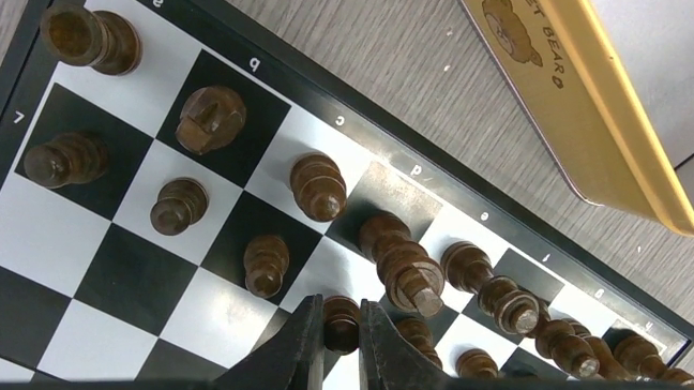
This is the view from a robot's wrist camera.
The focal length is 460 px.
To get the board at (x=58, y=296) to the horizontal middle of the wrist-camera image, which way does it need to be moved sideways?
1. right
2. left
1.
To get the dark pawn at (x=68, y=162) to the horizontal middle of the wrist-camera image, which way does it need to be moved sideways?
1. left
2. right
2.
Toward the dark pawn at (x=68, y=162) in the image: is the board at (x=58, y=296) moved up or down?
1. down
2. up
2.
